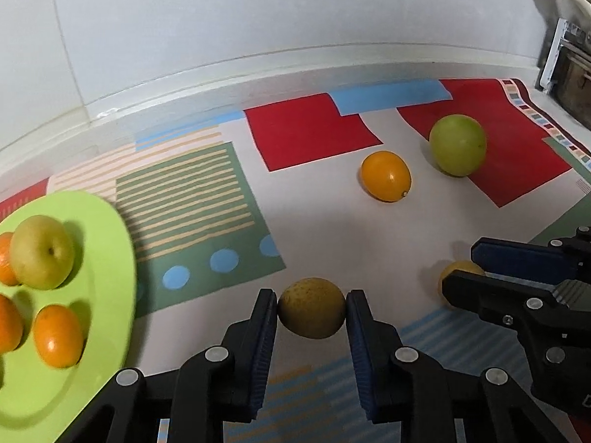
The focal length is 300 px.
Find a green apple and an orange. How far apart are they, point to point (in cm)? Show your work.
Green apple: pixel (457, 139), depth: about 20.5 cm
Orange: pixel (384, 172), depth: about 19.4 cm
Difference in the image plane: about 7.0 cm
Depth difference = 20.5 - 19.4 = 1.1 cm
Total distance = sqrt(difference in the image plane^2 + depth difference^2) = sqrt(7.0^2 + 1.1^2) = 7.1 cm
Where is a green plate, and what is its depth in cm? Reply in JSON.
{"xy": [102, 261], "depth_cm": 15.3}
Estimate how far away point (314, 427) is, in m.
0.113
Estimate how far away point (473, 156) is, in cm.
20.7
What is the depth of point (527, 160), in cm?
25.4
